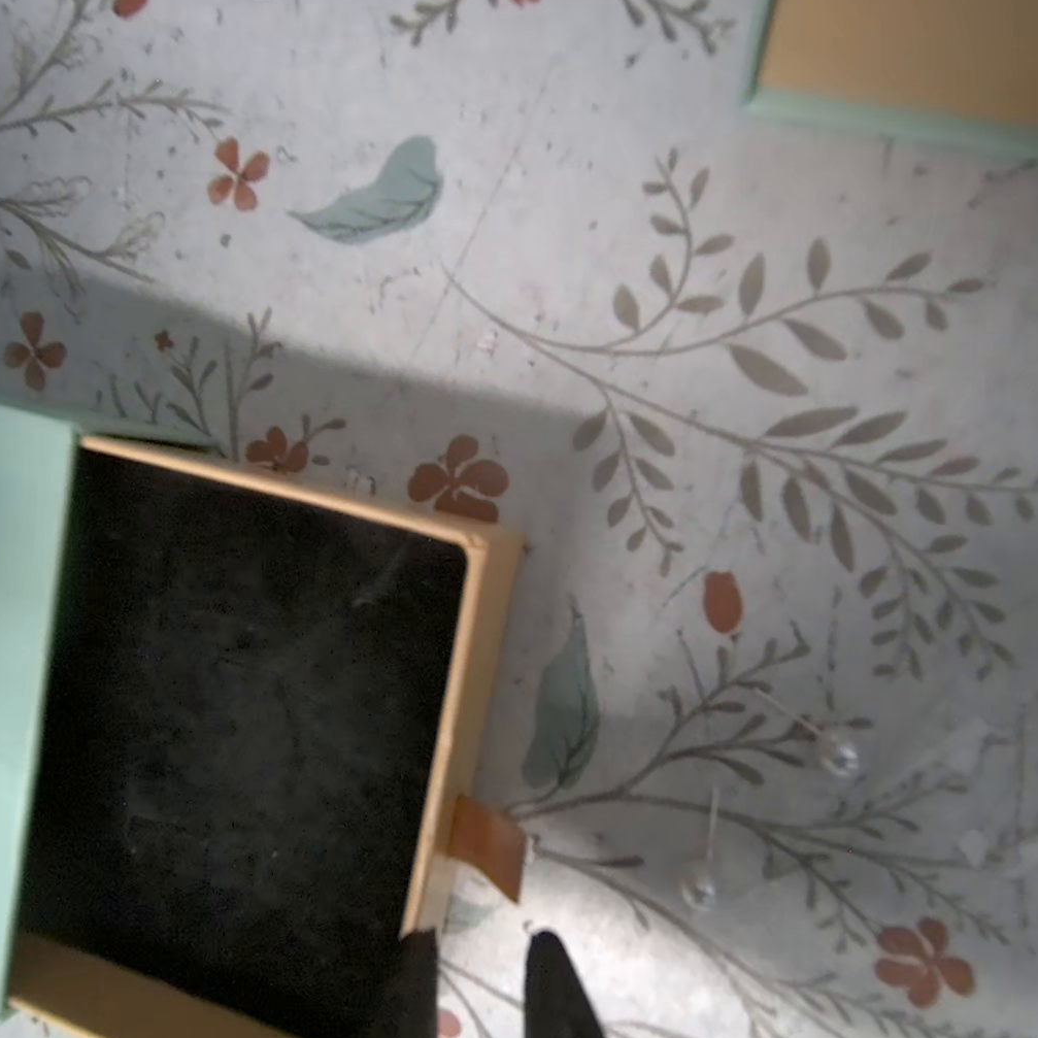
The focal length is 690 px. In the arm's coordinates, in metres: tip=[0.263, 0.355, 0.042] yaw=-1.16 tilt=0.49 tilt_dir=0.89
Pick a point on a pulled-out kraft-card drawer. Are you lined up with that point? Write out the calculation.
Pulled-out kraft-card drawer: at (169, 1031)
Going straight down, the gripper lands at: (531, 872)
Error right in the picture ≈ -0.054 m
Error up in the picture ≈ -0.019 m
Picture right, in the arm's axes = (cos(yaw), sin(yaw)) = (cos(-1.16), sin(-1.16)) = (0.399, -0.917)
Picture up, in the arm's axes = (-sin(yaw), cos(yaw)) = (0.917, 0.399)
Move = error right · picture right + error up · picture up = -0.054 · (0.399, -0.917) + (-0.019) · (0.917, 0.399) = (-0.039, 0.042) m
Goal = tip + move = (0.263, 0.355) + (-0.039, 0.042) = (0.224, 0.397) m
Length of the move = √((-0.039)² + 0.042²) = 0.057 m
Lined up (within 0.02 m)? 0.057 ≥ 0.02, so no
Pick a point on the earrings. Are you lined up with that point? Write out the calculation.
Earrings: at (839, 758)
Going straight down, the gripper lands at: (531, 872)
Error right in the picture ≈ 0.049 m
Error up in the picture ≈ 0.025 m
Picture right, in the arm's axes = (cos(yaw), sin(yaw)) = (cos(-1.16), sin(-1.16)) = (0.399, -0.917)
Picture up, in the arm's axes = (-sin(yaw), cos(yaw)) = (0.917, 0.399)
Move = error right · picture right + error up · picture up = 0.049 · (0.399, -0.917) + 0.025 · (0.917, 0.399) = (0.042, -0.035) m
Goal = tip + move = (0.263, 0.355) + (0.042, -0.035) = (0.305, 0.320) m
Length of the move = √(0.042² + (-0.035)²) = 0.055 m
Lined up (within 0.02 m)? 0.055 ≥ 0.02, so no
